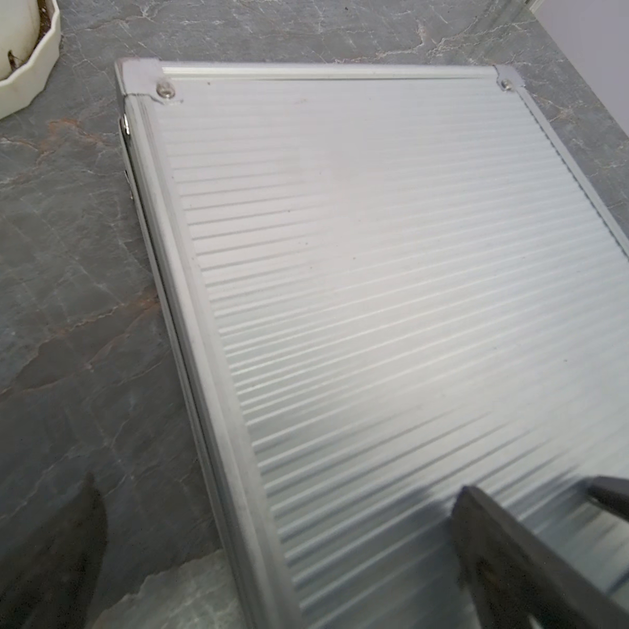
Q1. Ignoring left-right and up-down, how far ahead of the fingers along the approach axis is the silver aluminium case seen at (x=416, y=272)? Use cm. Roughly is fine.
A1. approximately 5 centimeters

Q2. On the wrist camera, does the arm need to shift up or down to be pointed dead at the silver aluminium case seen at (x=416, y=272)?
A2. up

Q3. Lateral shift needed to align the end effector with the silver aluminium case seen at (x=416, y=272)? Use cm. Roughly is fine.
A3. 5 centimeters to the right

